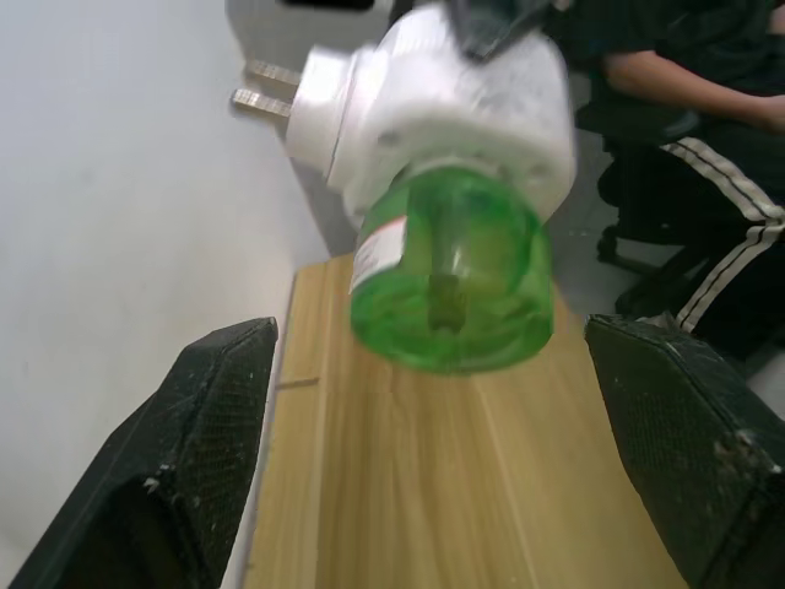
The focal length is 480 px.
What gripper opening do I need for the green bottle at column 450, row 281?
A) 9.8 in B) 1.7 in C) 3.0 in D) 5.4 in
B
Estimate the distance from the camera to the green bottle at column 450, row 281.
A) 32.4 in B) 7.7 in C) 15.8 in D) 3.7 in
D
